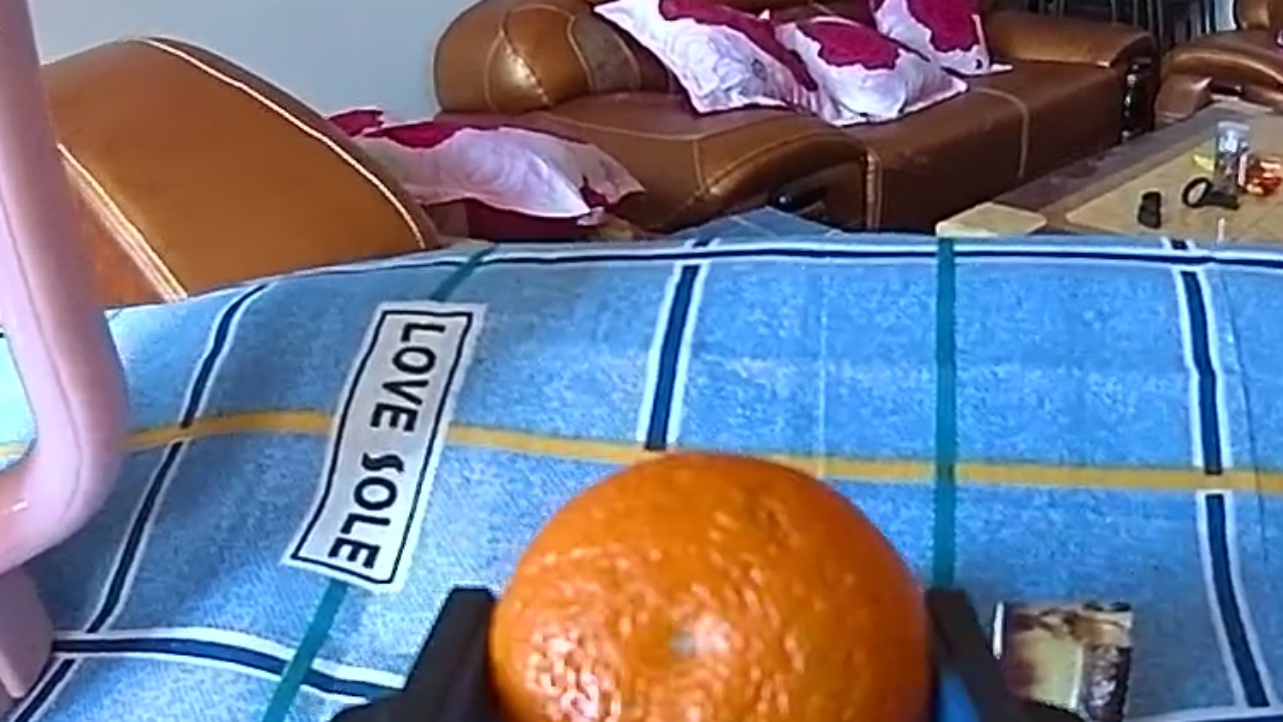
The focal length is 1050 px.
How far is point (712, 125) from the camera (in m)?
2.004
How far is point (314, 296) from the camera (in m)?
0.337
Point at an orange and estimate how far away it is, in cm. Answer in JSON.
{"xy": [710, 659], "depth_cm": 9.4}
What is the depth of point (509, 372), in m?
0.305
